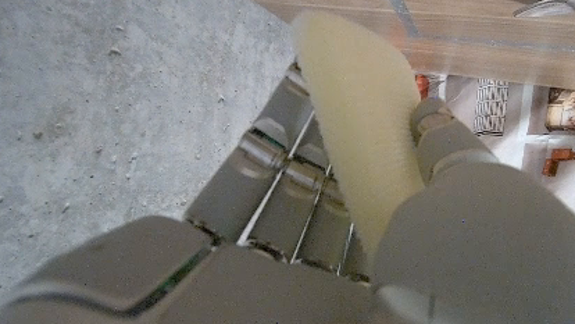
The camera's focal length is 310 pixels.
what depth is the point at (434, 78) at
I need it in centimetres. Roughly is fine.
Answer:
That's 69 cm.
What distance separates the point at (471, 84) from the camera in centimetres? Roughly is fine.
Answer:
I'd say 64 cm.
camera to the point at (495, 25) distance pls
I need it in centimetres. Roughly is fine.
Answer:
Approximately 34 cm.
